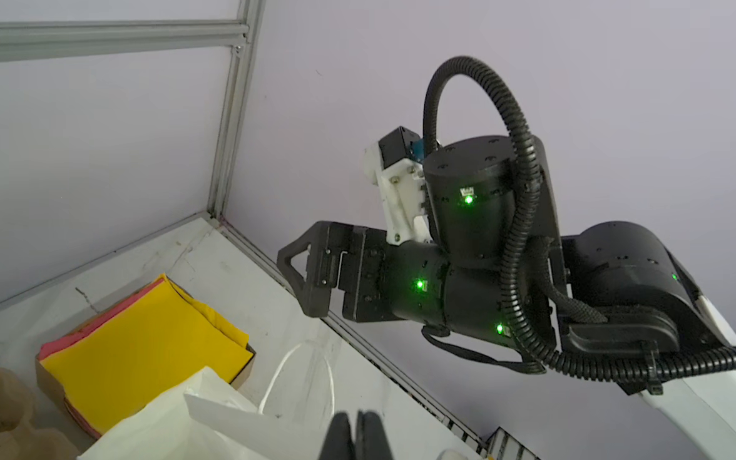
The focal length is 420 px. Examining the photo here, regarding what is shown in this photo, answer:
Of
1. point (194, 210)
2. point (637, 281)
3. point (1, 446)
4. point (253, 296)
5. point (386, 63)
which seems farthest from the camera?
point (194, 210)

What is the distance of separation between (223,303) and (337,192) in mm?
284

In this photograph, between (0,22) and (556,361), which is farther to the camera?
(0,22)

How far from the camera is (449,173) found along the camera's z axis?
241 millimetres

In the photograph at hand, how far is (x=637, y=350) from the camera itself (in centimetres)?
22.6

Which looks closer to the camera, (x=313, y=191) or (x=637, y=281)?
(x=637, y=281)

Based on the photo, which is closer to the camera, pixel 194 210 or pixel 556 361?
pixel 556 361

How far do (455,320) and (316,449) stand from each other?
0.13 metres

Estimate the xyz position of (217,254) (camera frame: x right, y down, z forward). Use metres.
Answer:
(-0.308, 0.043, 0.859)

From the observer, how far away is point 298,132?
2.596 ft

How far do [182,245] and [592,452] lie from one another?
81.8 centimetres

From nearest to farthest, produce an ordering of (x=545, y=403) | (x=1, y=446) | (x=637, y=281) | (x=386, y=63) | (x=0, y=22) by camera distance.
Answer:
(x=637, y=281), (x=0, y=22), (x=1, y=446), (x=386, y=63), (x=545, y=403)

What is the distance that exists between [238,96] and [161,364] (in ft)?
1.55

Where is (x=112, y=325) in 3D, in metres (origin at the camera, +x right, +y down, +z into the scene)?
(-0.379, 0.130, 0.626)

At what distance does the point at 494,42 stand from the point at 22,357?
77.6cm

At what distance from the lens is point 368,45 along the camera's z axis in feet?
2.14

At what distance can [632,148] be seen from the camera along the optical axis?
1.786 ft

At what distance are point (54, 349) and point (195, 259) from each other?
0.29 meters

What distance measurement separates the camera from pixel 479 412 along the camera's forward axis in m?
0.83

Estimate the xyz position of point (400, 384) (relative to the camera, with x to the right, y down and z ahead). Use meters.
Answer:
(0.060, 0.269, 0.821)

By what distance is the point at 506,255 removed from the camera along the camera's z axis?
0.24m

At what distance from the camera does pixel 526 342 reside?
250 millimetres

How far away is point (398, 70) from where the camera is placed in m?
0.65
